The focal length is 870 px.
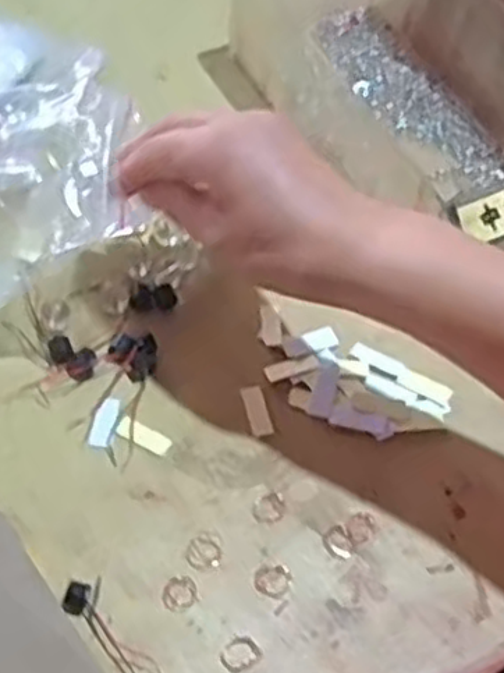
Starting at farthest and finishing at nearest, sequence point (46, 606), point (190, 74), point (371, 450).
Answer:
point (190, 74) → point (371, 450) → point (46, 606)

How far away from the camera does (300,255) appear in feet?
1.197

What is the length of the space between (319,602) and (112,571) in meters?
0.095

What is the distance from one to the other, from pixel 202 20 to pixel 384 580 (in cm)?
40.4

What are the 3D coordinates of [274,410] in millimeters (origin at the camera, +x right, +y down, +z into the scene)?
(11, 38, 439)

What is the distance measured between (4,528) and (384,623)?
0.178m

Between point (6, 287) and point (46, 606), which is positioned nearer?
point (46, 606)

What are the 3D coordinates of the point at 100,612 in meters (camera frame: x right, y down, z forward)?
(-0.066, 0.121, 0.365)

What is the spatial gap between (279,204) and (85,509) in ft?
0.536

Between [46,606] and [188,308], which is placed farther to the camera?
[188,308]

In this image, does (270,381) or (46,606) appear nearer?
(46,606)

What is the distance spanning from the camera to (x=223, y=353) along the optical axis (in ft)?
1.506

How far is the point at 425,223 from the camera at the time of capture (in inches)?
14.46

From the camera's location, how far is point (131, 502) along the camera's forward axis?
0.401 metres

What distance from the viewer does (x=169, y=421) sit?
1.407ft

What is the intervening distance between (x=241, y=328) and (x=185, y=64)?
213mm

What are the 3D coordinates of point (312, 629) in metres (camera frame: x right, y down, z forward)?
(0.027, 0.130, 0.373)

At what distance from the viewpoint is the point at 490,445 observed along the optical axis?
442 mm

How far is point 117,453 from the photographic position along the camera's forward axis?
0.415 meters

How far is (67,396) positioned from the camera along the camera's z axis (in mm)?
431

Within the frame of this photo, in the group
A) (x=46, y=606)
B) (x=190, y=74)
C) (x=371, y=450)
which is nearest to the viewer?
(x=46, y=606)

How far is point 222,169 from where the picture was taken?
37.2cm

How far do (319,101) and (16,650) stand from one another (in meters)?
0.339
